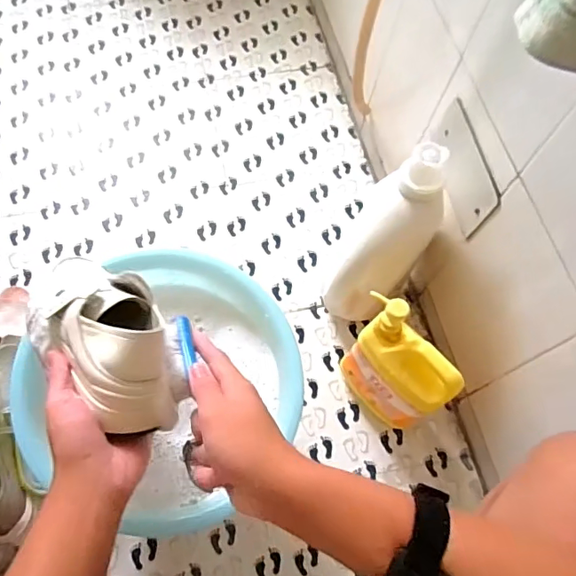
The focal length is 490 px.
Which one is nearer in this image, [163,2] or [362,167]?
[362,167]

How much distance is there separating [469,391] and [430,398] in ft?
0.59

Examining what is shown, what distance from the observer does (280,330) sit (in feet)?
2.04

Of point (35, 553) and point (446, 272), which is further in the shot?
point (446, 272)

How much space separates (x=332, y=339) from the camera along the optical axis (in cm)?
90.9

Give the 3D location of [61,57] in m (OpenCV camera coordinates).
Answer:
(-0.535, -0.540, 1.143)

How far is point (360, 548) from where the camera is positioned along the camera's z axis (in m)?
0.30

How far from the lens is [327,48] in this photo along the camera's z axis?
4.064 feet

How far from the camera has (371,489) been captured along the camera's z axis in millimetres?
318

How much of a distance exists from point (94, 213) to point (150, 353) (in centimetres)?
69.3

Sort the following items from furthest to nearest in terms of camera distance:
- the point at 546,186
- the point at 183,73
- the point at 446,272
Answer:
the point at 183,73
the point at 446,272
the point at 546,186

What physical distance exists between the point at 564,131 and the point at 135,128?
82.4 cm

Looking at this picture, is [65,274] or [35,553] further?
[65,274]

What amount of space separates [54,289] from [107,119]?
73.5 cm

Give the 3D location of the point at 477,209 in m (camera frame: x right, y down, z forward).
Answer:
(0.260, -0.106, 0.730)

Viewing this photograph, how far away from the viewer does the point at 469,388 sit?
83.6 centimetres

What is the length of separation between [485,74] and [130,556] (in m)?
0.84

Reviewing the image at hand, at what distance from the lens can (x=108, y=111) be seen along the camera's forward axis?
3.523 feet

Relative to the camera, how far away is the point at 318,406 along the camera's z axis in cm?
85.1

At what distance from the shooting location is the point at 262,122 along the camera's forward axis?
1127mm

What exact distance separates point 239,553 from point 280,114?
882mm

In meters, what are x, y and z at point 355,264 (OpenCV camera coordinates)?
(0.096, -0.033, 0.753)

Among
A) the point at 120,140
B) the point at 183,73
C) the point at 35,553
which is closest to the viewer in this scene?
the point at 35,553
